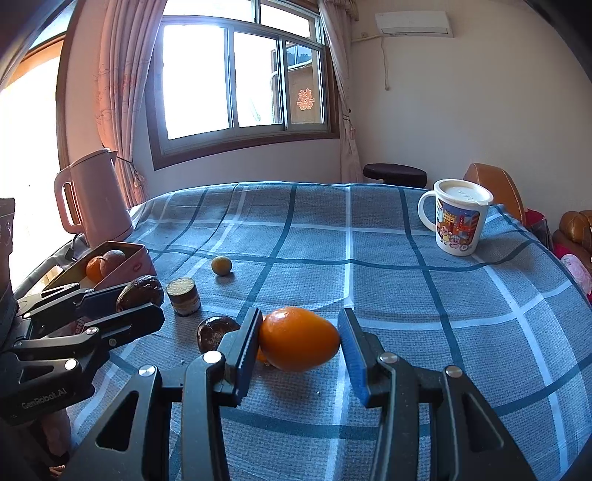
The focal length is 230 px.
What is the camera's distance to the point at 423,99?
1.62m

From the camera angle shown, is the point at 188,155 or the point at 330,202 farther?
the point at 188,155

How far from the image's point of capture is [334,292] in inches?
9.57

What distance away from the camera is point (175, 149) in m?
1.10

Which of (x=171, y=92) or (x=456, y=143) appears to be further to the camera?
(x=456, y=143)

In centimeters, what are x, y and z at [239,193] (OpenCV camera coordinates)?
(-12.3, -12.7, 45.0)

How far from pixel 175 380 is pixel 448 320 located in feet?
0.77

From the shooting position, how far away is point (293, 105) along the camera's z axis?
5.829 feet

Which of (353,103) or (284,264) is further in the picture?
(353,103)

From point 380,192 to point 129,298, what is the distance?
0.41 meters

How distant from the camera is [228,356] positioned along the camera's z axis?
7.8 centimetres

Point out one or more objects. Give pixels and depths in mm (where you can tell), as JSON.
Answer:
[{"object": "white cartoon mug", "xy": [459, 218], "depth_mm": 256}, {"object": "pink kettle", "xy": [94, 200]}]

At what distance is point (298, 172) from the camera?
1.90 meters

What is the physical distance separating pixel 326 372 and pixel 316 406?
3.0 cm

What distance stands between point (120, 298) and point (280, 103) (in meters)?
1.99

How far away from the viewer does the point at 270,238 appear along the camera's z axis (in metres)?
0.36

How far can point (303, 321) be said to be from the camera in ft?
0.34

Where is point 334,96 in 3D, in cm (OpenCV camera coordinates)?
(37.1, -163.0, 190.1)
